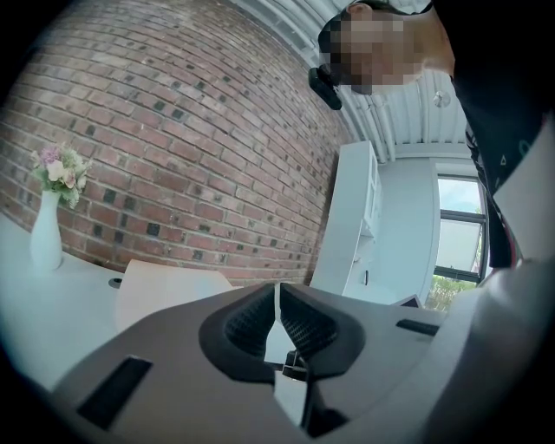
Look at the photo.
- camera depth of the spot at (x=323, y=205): 1.05 m
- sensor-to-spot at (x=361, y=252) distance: 1.30 m
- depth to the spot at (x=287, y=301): 0.09 m
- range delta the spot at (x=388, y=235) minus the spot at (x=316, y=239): 0.45 m
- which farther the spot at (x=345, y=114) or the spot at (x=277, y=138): the spot at (x=345, y=114)
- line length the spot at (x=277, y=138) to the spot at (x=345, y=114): 1.35 m
